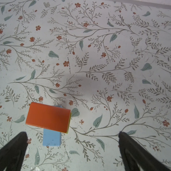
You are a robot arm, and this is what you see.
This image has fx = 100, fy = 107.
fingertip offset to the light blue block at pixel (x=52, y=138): Left by 3.3 cm, down by 5.7 cm, forward by 4.0 cm.
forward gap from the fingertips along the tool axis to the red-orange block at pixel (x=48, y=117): 3.9 cm.
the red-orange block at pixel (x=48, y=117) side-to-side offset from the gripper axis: Left by 3.4 cm.
